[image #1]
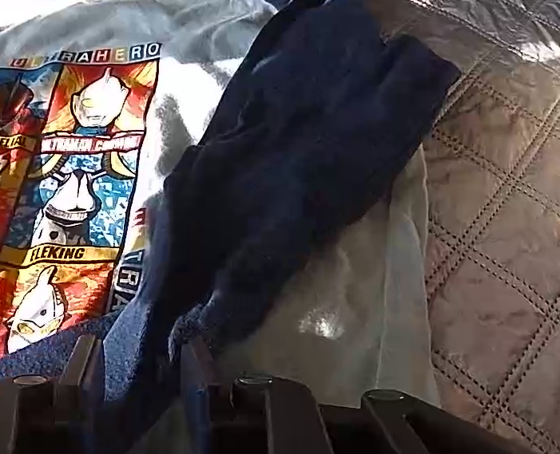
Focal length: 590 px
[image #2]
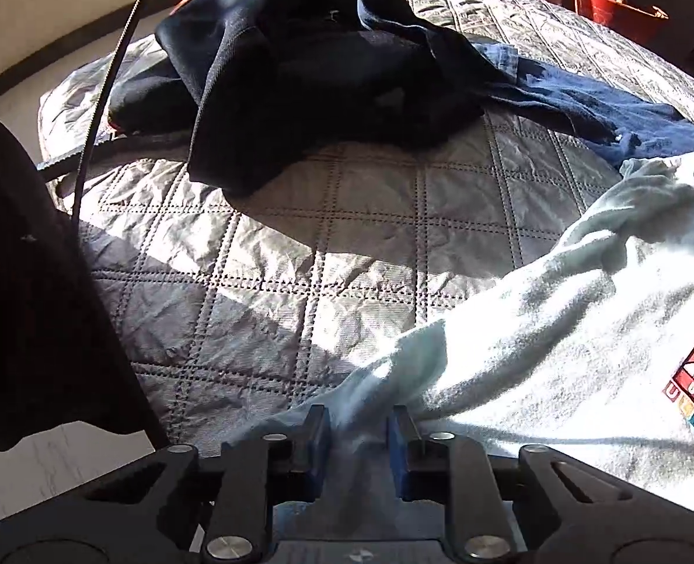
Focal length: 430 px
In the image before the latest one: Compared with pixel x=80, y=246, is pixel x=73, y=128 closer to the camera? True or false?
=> False
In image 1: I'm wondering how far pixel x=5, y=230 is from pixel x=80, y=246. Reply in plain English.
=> Roughly 3.7 centimetres in a straight line.
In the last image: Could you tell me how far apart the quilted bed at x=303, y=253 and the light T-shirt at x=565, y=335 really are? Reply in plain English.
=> roughly 13.5 centimetres
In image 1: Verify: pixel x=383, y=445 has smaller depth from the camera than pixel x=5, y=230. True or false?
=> True
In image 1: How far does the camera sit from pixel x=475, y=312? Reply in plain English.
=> That's 23.2 centimetres.
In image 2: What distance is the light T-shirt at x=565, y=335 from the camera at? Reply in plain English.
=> Roughly 18.4 centimetres.
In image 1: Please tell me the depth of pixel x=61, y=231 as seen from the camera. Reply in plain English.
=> Its depth is about 24.2 centimetres.
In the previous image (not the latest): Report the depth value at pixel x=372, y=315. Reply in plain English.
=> Around 22.5 centimetres.
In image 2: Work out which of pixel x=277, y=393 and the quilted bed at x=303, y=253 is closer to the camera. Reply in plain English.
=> It's pixel x=277, y=393.
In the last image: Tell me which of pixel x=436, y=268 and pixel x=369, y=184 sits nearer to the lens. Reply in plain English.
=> Pixel x=436, y=268, I think.
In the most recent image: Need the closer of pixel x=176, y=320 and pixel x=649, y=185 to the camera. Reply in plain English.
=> pixel x=176, y=320
